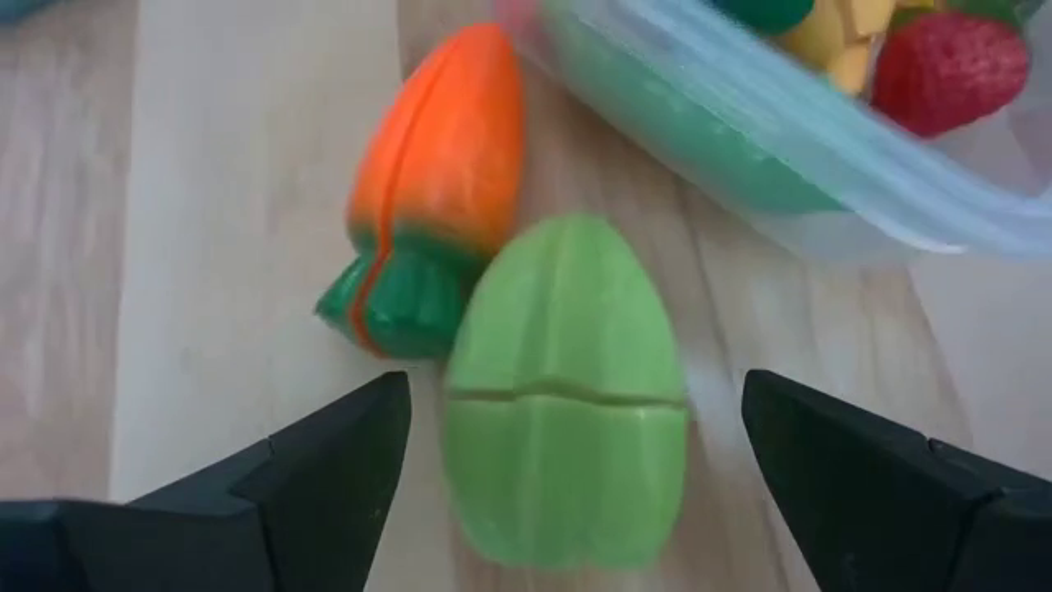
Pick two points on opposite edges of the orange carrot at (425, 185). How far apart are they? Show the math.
Actual size ≈ 3.7 cm
Edge pixels: (358, 165), (514, 212)
Apparent size = √((514 - 358)² + (212 - 165)²) = 163 px
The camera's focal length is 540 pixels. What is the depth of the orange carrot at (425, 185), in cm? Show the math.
Depth = focal length × actual size / apparent size = 540 × 3.7 / 163 = 12.3 cm
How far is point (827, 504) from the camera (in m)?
0.08
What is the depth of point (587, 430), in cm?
10.1
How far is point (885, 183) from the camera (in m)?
0.08
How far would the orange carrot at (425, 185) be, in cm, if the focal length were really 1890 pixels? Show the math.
Depth = focal length × actual size / apparent size = 1890 × 3.7 / 163 = 42.9 cm
